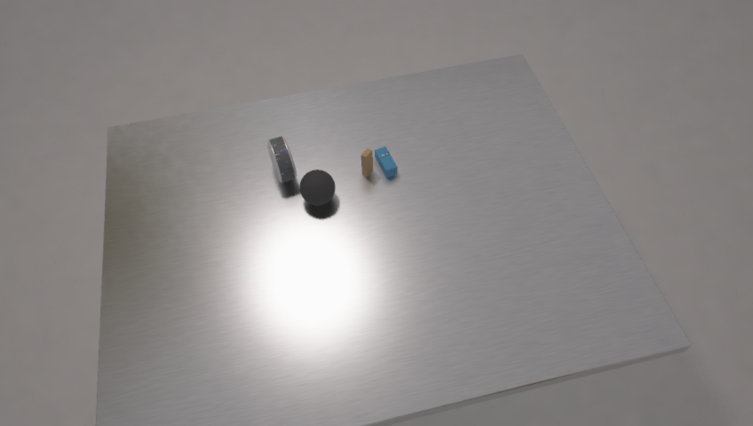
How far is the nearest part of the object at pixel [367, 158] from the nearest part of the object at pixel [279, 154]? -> 12.5cm
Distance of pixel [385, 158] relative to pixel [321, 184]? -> 15.4cm
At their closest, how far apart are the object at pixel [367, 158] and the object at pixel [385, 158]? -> 1.6cm
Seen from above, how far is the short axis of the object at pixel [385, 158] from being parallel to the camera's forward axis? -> 68 deg
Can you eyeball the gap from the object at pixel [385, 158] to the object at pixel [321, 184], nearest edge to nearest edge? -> 10.4cm
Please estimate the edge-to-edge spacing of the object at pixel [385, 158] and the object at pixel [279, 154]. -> 16.2cm
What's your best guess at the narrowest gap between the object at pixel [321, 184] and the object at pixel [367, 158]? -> 6.6cm
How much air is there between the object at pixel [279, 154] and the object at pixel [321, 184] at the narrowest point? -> 1.8cm
